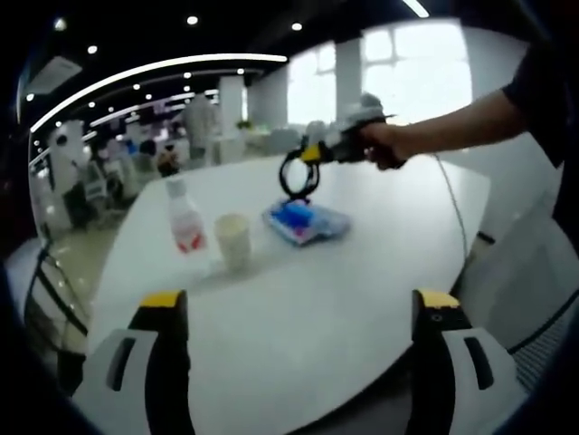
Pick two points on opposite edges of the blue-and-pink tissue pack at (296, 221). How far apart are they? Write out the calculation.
Real span ≈ 20.1 cm
Edge pixels: (264, 212), (341, 235)
Span in the image = √((341 − 264)² + (235 − 212)²) = 80 px
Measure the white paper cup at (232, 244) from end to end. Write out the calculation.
Real span ≈ 10.3 cm
Edge pixels: (230, 214), (235, 271)
Span in the image = √((235 − 230)² + (271 − 214)²) = 57 px
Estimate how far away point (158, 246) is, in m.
0.369
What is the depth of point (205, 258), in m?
0.348
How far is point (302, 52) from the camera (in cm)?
324.8
